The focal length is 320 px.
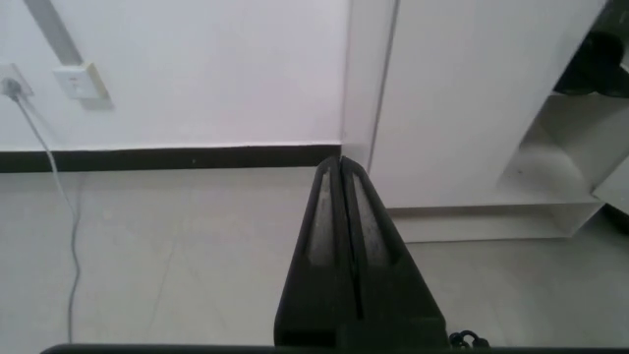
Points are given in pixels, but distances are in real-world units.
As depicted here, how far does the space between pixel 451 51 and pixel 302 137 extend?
0.39 m

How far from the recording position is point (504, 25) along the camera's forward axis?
32.2 cm

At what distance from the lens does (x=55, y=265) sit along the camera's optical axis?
1.914ft

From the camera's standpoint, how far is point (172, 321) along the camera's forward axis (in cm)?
52.4

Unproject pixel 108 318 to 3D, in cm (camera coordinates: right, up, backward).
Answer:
(-34.1, -22.9, -52.7)

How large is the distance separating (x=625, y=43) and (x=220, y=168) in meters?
0.75

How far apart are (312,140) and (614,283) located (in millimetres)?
636

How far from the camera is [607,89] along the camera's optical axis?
43.8 cm

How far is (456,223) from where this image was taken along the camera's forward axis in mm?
636

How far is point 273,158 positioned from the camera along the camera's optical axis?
715mm

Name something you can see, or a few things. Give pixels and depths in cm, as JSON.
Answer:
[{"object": "floor", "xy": [177, 265], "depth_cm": 58.5}]

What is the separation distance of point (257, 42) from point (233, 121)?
0.17 meters

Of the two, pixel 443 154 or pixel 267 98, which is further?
pixel 267 98

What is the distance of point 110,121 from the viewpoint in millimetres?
638

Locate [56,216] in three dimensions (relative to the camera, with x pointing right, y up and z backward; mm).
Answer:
(-524, -74, -646)

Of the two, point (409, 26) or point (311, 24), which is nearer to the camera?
point (409, 26)

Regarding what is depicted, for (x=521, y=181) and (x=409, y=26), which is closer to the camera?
(x=409, y=26)

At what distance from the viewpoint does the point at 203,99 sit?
24.25 inches
